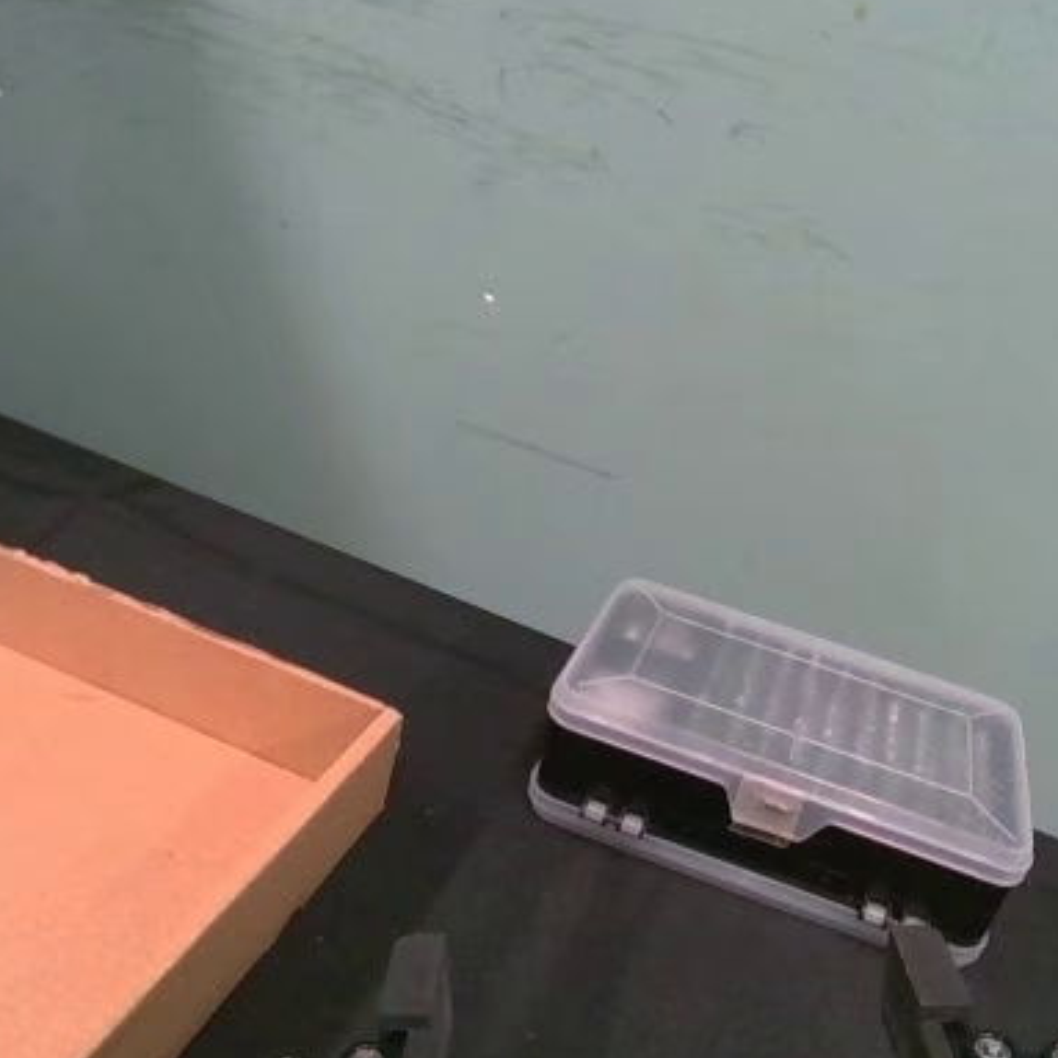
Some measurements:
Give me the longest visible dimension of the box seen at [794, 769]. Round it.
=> 0.15 m
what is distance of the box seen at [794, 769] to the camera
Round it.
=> 0.34 m
